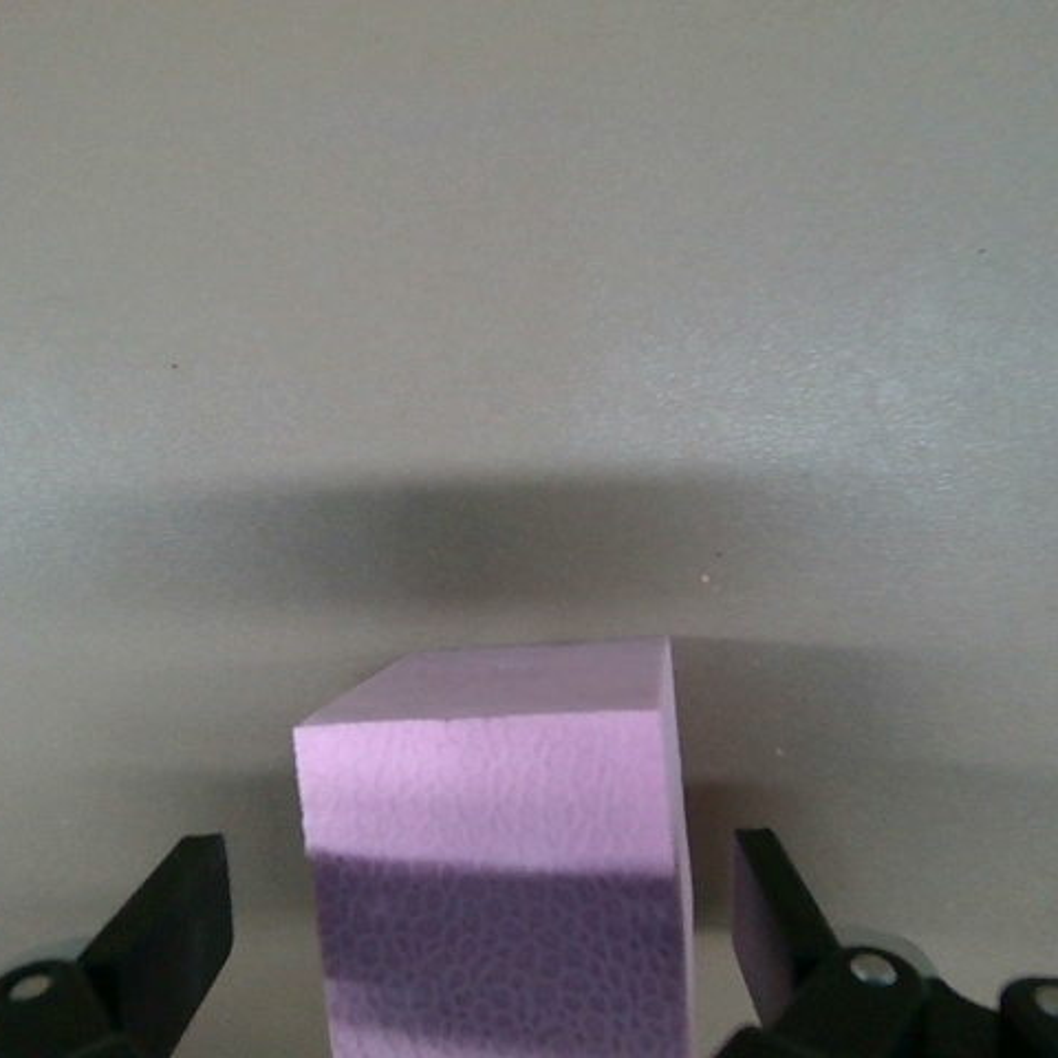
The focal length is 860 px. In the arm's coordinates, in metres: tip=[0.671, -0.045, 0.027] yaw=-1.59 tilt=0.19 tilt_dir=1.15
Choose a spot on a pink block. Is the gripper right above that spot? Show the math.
Pink block: at (492, 792)
Where the gripper would land: (482, 842)
Offset right in the picture ≈ 0.008 m
Offset up in the picture ≈ 0.019 m
Picture right, in the arm's axes = (cos(yaw), sin(yaw)) = (cos(-1.59), sin(-1.59)) = (-0.019, -1.000)
Picture up, in the arm's axes = (-sin(yaw), cos(yaw)) = (1.000, -0.019)
Move = offset right * picture right + offset up * picture up = 0.008 * (-0.019, -1.000) + 0.019 * (1.000, -0.019) = (0.019, -0.008) m
Goal = tip + move = (0.671, -0.045) + (0.019, -0.008) = (0.690, -0.053) m
Length of the move = sqrt(0.019^2 + (-0.008)^2) = 0.021 m
Lined up (within 0.02 m)? 0.021 >= 0.02, so no
